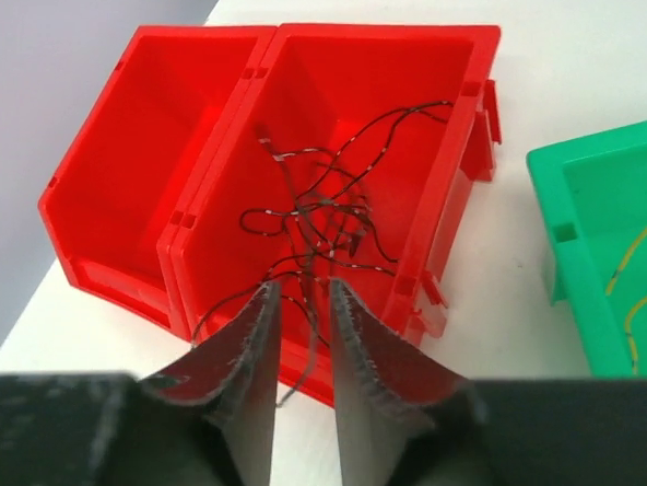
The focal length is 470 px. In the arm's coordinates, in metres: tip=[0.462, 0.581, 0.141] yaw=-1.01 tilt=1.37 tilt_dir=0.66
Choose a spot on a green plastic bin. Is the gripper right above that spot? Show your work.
Green plastic bin: pixel (609, 175)
Where the gripper would land: (402, 360)
Gap right in the image: about 0.100 m
Gap up in the image: about 0.045 m
Image right, in the arm's axes = (cos(yaw), sin(yaw)) = (cos(-1.01), sin(-1.01)) = (0.532, -0.847)
Image up, in the arm's axes = (-sin(yaw), cos(yaw)) = (0.847, 0.532)
Move = gap right * image right + gap up * image up = 0.100 * (0.532, -0.847) + 0.045 * (0.847, 0.532) = (0.091, -0.061) m
Target = tip + move = (0.462, 0.581) + (0.091, -0.061) = (0.553, 0.520) m
Distance to move = sqrt(0.091^2 + (-0.061)^2) = 0.110 m
Lined up (within 0.02 m)? 0.110 >= 0.02, so no
